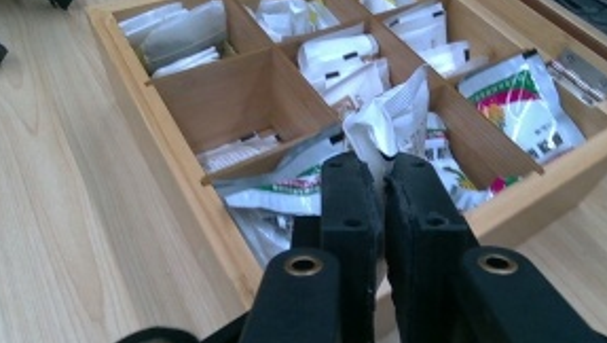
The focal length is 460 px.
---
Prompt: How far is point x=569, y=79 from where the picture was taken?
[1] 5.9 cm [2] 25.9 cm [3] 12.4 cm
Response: [2]

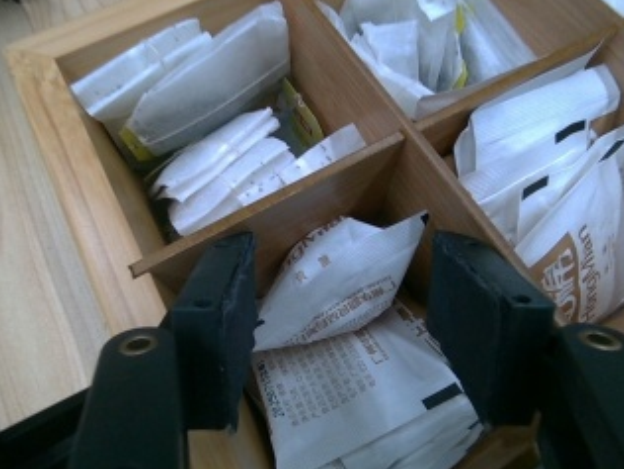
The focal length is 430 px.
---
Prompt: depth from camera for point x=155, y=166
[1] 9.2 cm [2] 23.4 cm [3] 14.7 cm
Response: [3]

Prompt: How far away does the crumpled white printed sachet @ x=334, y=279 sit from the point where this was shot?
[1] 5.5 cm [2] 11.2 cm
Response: [2]

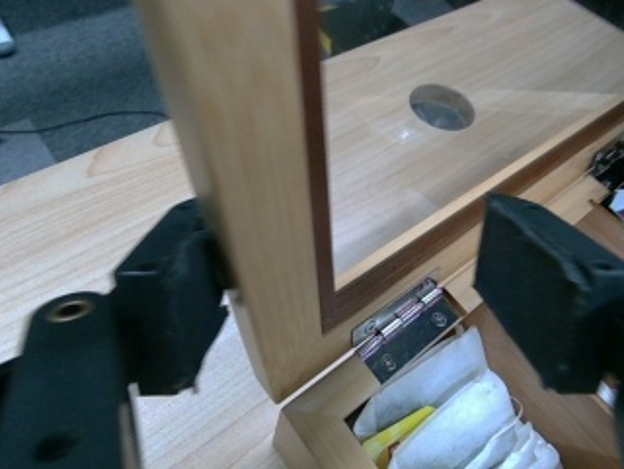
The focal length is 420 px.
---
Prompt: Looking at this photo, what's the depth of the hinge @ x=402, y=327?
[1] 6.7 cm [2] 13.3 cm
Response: [2]

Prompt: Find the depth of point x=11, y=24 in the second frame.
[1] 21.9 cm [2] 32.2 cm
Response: [1]

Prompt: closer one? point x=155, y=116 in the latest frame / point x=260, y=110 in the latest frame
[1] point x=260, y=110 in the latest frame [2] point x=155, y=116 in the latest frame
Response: [1]

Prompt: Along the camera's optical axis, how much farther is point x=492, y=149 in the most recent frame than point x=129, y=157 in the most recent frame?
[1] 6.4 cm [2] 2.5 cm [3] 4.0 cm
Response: [3]

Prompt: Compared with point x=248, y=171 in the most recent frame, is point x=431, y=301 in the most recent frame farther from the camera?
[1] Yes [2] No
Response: [1]

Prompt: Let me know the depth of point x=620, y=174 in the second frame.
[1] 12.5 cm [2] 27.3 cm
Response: [1]

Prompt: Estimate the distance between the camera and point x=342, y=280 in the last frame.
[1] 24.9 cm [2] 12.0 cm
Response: [2]

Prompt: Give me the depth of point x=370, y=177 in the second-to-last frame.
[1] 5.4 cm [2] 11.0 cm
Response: [2]

